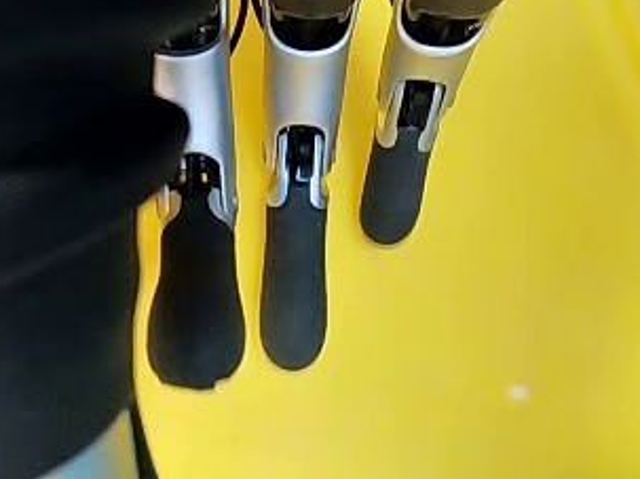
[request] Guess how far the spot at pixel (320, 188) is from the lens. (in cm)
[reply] 14.5 centimetres
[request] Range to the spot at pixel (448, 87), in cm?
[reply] 13.4 centimetres
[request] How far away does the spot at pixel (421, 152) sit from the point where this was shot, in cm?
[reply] 14.9 centimetres
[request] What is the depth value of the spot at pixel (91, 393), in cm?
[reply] 6.3 centimetres
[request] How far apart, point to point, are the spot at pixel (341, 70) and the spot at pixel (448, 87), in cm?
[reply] 2.4 centimetres
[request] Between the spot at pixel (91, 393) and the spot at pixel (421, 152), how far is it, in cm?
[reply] 10.4 centimetres
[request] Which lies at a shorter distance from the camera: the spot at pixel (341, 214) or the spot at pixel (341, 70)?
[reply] The spot at pixel (341, 70)
